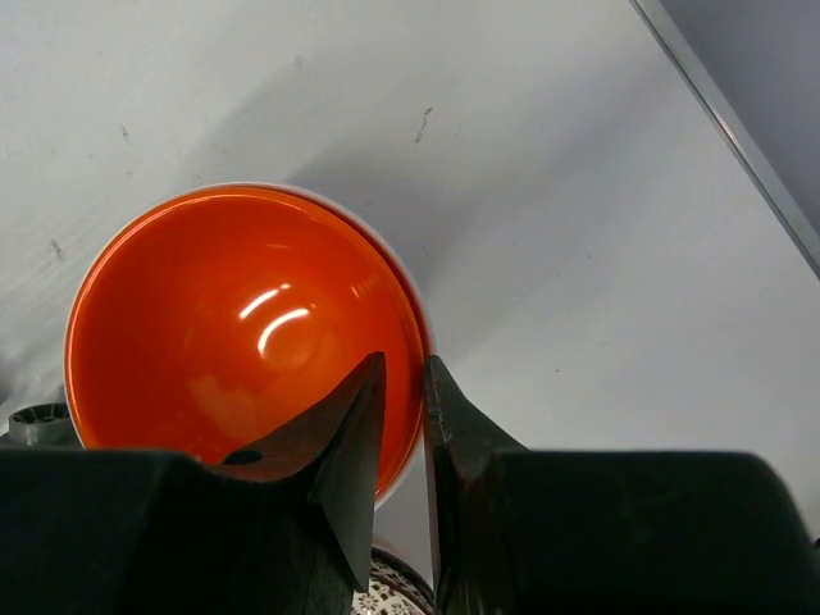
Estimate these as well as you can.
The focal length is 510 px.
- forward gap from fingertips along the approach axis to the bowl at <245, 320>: 3.3 centimeters.
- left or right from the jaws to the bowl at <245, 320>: Left.
